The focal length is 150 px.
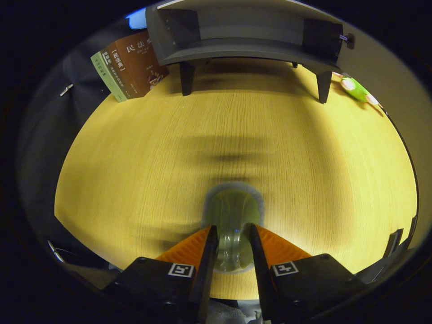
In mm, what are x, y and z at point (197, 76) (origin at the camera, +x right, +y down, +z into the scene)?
(-56, -263, 334)

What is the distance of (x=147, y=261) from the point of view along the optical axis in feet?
0.236

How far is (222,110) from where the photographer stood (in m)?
0.247

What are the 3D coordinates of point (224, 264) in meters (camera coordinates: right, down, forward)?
(0.004, 0.123, 0.118)

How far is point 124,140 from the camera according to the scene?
0.825 feet

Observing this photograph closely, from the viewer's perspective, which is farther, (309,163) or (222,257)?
(309,163)

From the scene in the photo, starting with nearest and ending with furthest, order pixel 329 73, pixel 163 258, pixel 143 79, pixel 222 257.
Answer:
pixel 163 258 → pixel 222 257 → pixel 329 73 → pixel 143 79

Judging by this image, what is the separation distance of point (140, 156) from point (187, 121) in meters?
0.105

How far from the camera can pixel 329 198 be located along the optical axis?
0.485 feet

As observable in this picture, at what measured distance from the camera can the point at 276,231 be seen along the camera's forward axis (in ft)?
0.470

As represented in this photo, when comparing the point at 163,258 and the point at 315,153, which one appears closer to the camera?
the point at 163,258

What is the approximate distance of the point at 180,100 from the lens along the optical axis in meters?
0.282

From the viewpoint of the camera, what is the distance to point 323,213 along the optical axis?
5.52 inches

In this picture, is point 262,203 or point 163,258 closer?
point 163,258

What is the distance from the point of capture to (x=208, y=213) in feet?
0.526

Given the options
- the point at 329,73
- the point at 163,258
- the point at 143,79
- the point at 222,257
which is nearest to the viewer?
the point at 163,258

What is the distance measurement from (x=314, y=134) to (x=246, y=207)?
0.577 ft

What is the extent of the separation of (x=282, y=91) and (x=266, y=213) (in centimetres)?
28.0

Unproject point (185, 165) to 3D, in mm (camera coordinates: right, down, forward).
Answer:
(-43, 4, 204)

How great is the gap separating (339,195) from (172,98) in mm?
376

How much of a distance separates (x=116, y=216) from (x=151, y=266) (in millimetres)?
165

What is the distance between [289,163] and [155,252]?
0.230m
